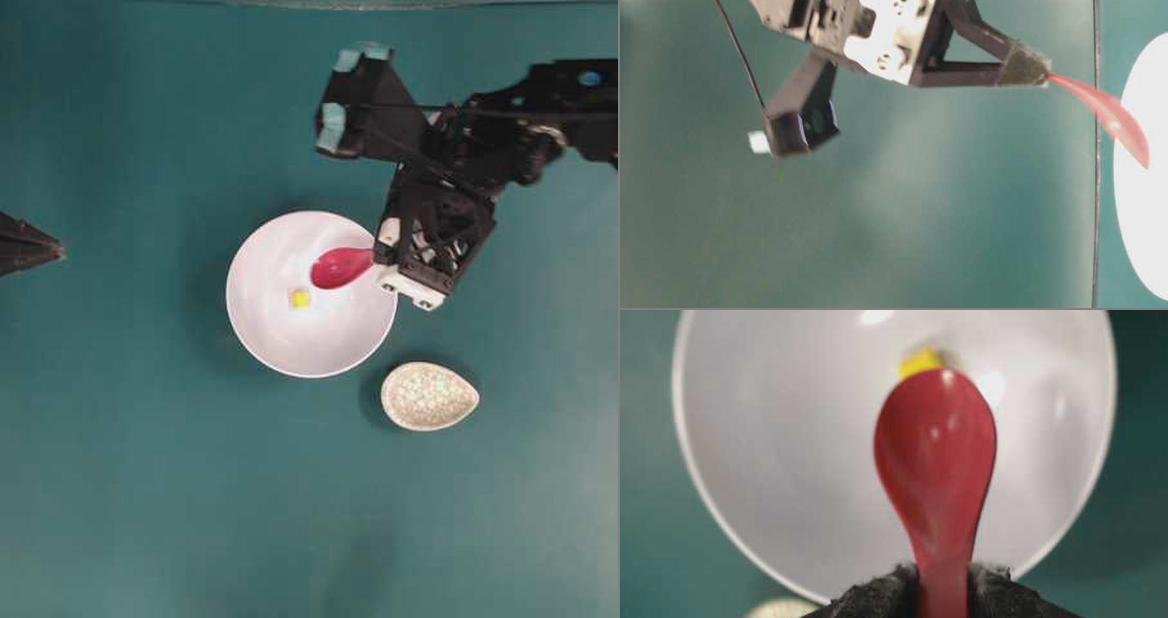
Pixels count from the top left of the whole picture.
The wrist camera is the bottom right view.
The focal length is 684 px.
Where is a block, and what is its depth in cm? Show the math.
Pixel: (919, 361)
Endpoints: (900, 367), (941, 355)
Size in the image = √((941 - 900)² + (367 - 355)²) = 43 px
True size ≈ 1.7 cm
Distance = focal length · true size / size in the image = 684 · 1.7 / 43 = 27.0 cm
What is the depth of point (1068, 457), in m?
0.22
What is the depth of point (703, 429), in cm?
23.7
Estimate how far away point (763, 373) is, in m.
0.25
